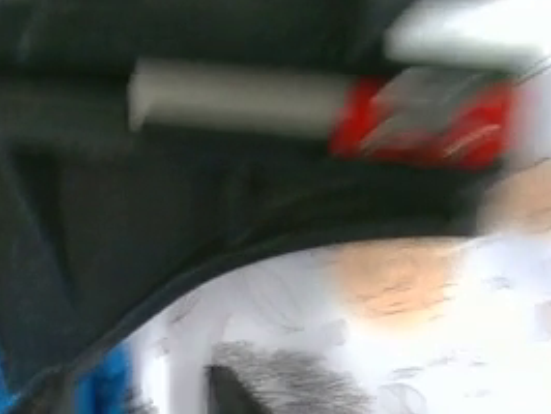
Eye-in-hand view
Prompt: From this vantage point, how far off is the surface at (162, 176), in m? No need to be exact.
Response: Roughly 0.13 m.

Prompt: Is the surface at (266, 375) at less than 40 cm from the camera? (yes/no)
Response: yes

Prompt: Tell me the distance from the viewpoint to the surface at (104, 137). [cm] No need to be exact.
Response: Its depth is about 12 cm.

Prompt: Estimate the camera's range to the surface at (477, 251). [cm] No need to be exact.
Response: Around 20 cm.

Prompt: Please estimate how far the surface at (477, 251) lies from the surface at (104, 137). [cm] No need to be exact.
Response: I get 11 cm.

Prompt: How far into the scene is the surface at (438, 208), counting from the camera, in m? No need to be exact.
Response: Roughly 0.11 m.

